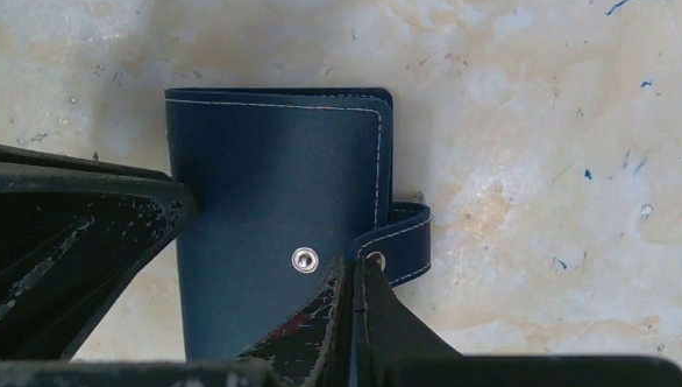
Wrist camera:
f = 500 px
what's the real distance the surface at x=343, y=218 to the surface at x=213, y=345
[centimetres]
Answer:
7.0 cm.
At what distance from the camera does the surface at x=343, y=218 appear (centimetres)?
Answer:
15.7 cm.
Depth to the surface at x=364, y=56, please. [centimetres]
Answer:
17.1 cm.
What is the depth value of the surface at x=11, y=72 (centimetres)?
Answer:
18.3 cm.
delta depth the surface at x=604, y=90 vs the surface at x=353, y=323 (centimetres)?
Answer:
6.1 cm.
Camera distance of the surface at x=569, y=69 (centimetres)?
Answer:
16.5 cm.
